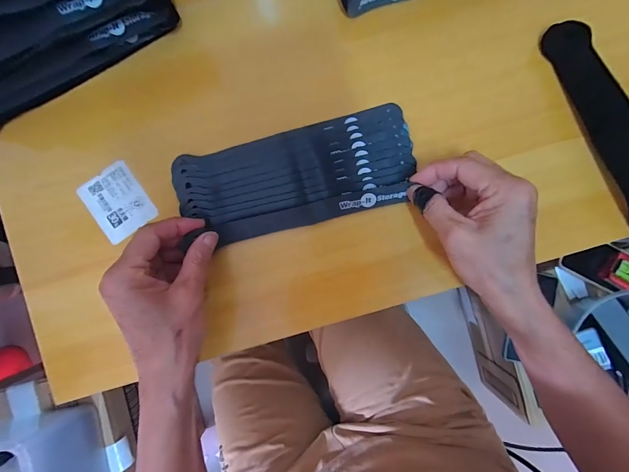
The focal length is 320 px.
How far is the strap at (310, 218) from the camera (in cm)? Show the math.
Edges: (180, 242), (407, 195)
Real size ≈ 19.8 cm
Size in pixels = sqrt((407 - 180)^2 + (242 - 195)^2) = 232 px
Distance = focal length * real size / size in pixels = 320 * 19.8 / 232 = 27.3 cm
